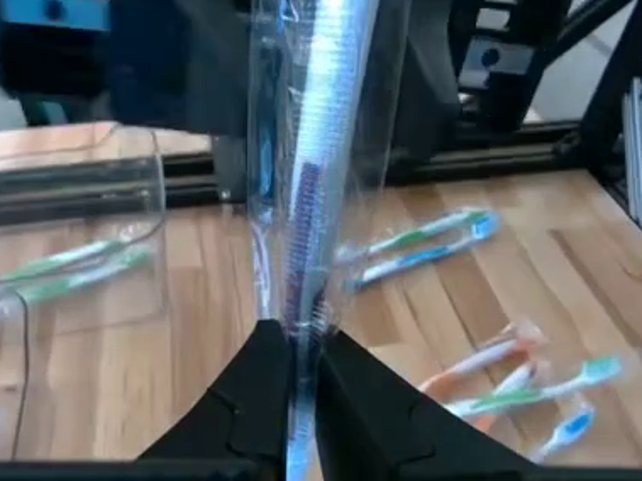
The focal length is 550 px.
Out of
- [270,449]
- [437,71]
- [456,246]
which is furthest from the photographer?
[456,246]

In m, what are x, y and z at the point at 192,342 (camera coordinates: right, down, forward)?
(-0.111, 0.088, 0.459)

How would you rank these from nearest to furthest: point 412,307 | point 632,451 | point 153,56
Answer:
point 153,56 → point 632,451 → point 412,307

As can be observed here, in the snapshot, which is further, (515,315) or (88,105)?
(515,315)

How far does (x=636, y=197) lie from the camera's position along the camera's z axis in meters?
0.62

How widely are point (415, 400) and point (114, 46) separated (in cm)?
13.5

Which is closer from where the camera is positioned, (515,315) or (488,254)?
(515,315)

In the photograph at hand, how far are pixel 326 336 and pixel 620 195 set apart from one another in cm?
63.7

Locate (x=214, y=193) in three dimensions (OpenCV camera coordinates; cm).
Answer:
(-11.7, -5.0, 58.8)

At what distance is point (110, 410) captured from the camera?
407mm

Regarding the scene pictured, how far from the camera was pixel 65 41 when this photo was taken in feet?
0.53

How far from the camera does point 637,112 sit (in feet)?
1.98

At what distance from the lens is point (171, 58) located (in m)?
0.15

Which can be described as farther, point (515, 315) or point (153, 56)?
point (515, 315)

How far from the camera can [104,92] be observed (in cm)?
16.5

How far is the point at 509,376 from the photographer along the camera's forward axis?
45.6cm

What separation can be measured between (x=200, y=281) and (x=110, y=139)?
0.829ft

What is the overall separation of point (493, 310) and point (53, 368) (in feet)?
1.27

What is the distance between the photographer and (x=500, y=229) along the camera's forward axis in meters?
0.59

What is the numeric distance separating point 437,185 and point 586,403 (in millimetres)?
284

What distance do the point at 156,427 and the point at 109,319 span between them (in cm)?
11.7

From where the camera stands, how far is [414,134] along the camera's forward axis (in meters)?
0.13

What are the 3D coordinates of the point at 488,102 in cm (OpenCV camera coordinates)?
(6.1, -5.1, 21.4)
